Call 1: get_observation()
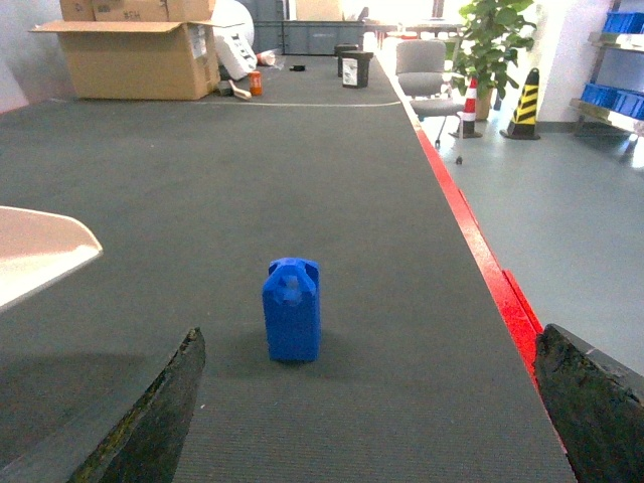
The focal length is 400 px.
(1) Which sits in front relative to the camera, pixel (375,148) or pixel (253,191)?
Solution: Pixel (253,191) is nearer the lens.
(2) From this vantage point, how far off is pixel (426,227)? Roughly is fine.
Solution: Roughly 63 cm from the viewpoint.
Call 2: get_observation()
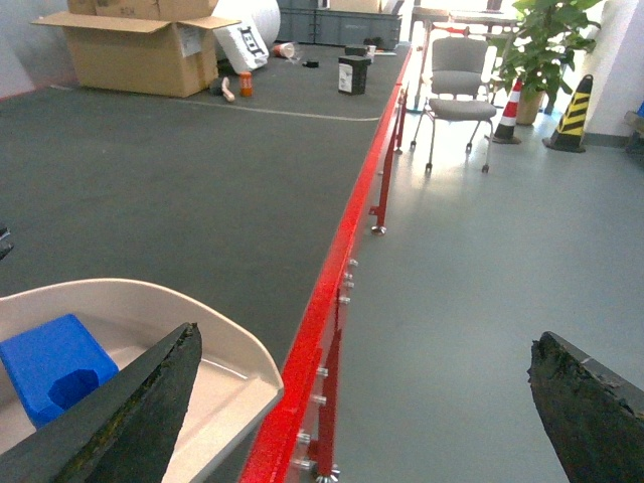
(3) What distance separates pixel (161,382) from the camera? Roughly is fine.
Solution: Close to 8 cm.
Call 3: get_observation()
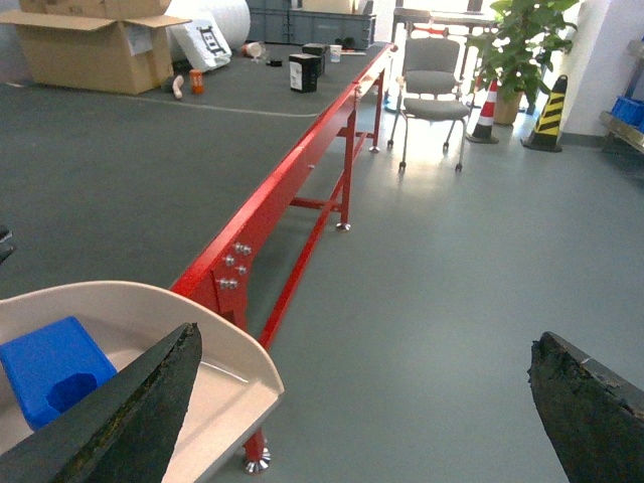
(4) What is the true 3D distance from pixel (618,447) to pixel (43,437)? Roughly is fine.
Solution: Looks like 10 cm.
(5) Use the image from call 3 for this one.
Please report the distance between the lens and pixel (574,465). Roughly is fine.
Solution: 9 cm or so.
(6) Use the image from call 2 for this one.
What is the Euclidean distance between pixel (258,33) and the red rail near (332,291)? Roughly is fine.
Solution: The distance is about 189 cm.
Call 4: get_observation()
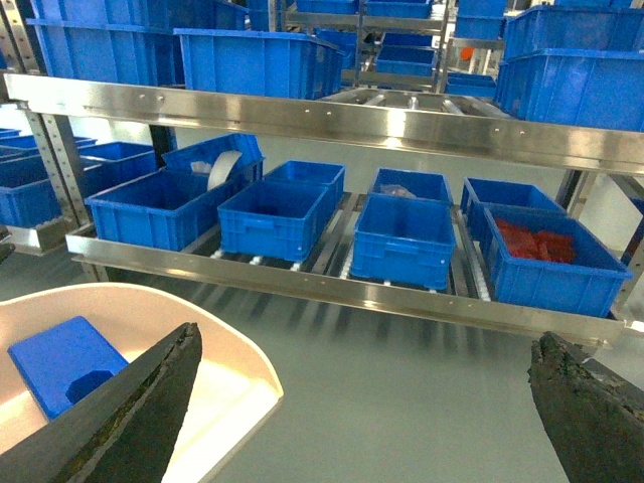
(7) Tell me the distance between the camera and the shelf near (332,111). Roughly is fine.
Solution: It's roughly 104 cm from the lens.
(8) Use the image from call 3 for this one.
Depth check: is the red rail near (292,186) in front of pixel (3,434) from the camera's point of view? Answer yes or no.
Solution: no
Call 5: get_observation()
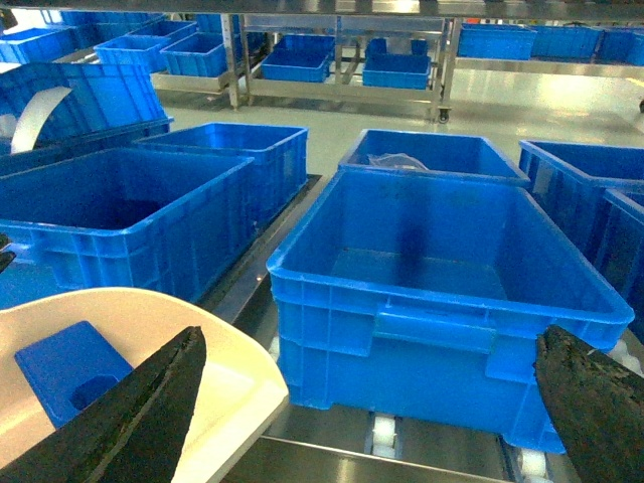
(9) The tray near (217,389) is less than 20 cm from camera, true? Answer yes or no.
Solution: no
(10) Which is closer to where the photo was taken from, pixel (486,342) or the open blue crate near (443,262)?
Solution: The nearer one is pixel (486,342).
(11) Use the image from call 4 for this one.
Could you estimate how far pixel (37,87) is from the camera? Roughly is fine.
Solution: About 114 cm.
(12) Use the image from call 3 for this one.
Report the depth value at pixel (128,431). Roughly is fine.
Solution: That's 7 cm.
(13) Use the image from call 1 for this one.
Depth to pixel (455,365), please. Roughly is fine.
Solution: The camera is 37 cm from pixel (455,365).
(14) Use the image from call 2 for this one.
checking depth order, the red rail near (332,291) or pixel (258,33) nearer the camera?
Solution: The red rail near (332,291), it seems.
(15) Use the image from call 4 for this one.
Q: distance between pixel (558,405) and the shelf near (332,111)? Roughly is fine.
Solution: Somewhere around 101 cm.
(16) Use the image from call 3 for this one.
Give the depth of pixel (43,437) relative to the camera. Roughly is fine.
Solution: Around 6 cm.
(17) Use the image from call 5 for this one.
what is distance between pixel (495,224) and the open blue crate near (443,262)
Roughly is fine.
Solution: Roughly 12 cm.
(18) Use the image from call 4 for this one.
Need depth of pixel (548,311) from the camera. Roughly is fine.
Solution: I'd estimate 126 cm.
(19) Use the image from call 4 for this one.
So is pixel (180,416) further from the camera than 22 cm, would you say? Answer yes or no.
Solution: no
